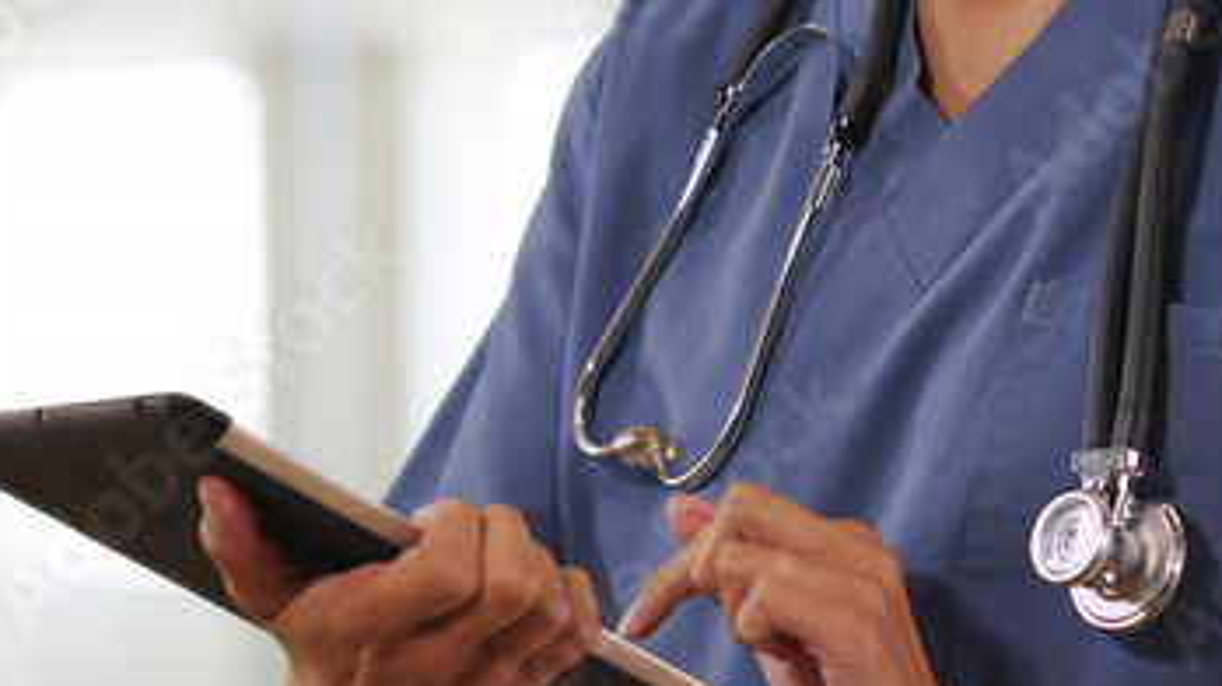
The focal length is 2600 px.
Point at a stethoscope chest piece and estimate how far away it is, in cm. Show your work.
Location: (1111, 544)
Edges: (1083, 453), (1136, 628)
Span in the image = sqrt((1136 - 1083)^2 + (628 - 453)^2) = 183 px
Actual span ≈ 5.5 cm
Distance from the camera = focal length * actual span / span in the image = 2600 * 5.5 / 183 = 78.1 cm
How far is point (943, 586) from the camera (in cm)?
83.3
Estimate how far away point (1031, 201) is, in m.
0.86
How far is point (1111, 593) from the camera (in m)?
0.79
